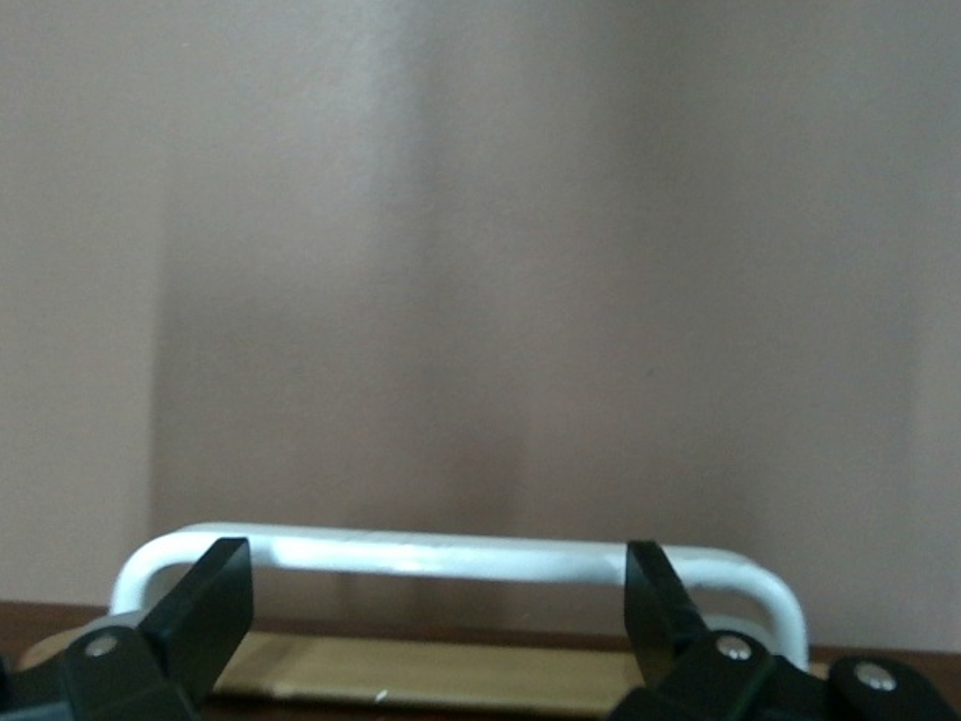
In the plane perpendicular to the gripper's axis, the tool must move to align with the white U-shaped handle by 41 millimeters left and 8 millimeters up.
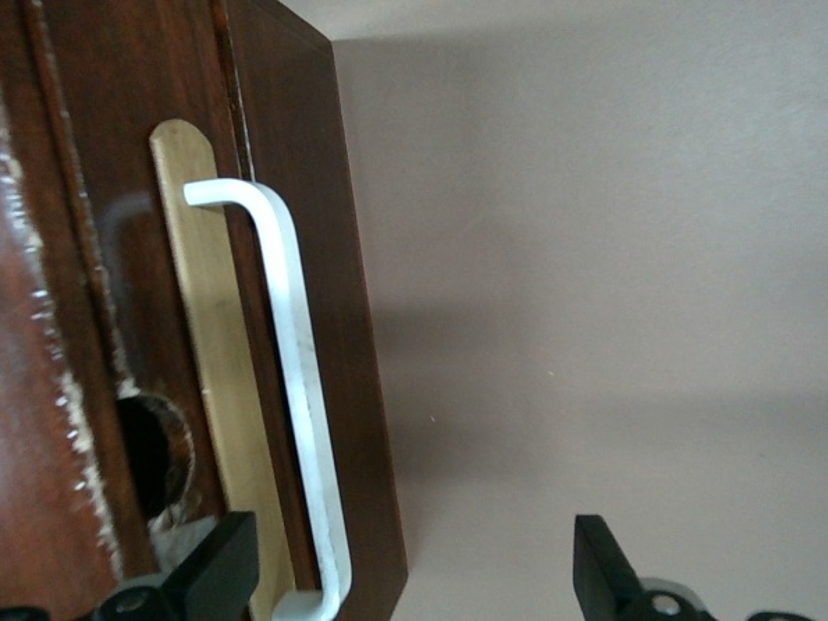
In the plane perpendicular to the gripper's axis, the tool must move to align with the white U-shaped handle by 45 millimeters left and 40 millimeters down.
